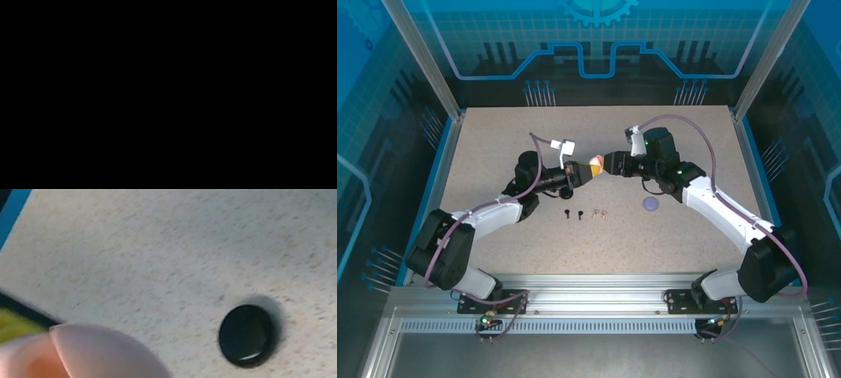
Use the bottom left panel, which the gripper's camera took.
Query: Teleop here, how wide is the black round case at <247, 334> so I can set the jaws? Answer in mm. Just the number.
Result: 48
